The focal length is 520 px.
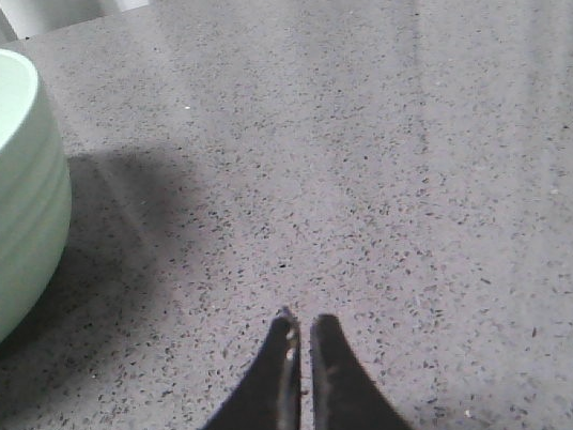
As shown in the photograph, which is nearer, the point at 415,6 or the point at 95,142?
the point at 95,142

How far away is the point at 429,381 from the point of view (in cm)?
19.0

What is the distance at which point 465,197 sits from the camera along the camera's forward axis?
0.253 m

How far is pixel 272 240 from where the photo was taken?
263 millimetres

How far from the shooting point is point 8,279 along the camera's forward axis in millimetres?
202

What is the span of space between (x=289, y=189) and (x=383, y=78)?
0.120 metres

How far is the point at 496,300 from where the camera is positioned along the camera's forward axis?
208 mm

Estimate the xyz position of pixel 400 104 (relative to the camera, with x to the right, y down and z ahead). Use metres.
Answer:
(0.071, -0.069, 0.326)

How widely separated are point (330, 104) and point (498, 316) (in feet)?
0.619

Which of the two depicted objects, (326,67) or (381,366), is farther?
(326,67)

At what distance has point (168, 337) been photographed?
0.232 m

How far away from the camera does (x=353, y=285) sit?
23.0cm

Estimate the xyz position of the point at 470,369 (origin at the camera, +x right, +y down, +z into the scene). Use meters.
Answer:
(0.067, 0.056, 0.189)

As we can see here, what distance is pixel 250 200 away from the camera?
0.950ft

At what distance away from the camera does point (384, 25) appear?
0.412 metres

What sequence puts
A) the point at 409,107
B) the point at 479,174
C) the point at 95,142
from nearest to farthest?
1. the point at 479,174
2. the point at 409,107
3. the point at 95,142

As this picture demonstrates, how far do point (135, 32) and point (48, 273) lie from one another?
0.362 meters

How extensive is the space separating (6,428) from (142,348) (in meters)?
0.060

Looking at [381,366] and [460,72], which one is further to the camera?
[460,72]

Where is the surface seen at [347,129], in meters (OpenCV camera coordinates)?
(0.038, -0.052, 0.318)

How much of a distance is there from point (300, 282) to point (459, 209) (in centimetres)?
8.4

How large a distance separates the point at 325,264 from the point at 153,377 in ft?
0.290

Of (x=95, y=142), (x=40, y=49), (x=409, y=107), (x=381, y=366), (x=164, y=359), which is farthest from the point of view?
(x=40, y=49)
